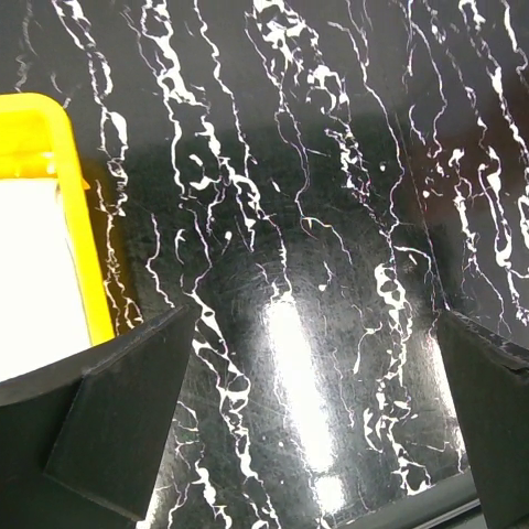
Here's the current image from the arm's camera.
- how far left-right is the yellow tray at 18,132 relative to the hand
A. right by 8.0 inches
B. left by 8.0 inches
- B
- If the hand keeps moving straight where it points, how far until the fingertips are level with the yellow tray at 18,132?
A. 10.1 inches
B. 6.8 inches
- B
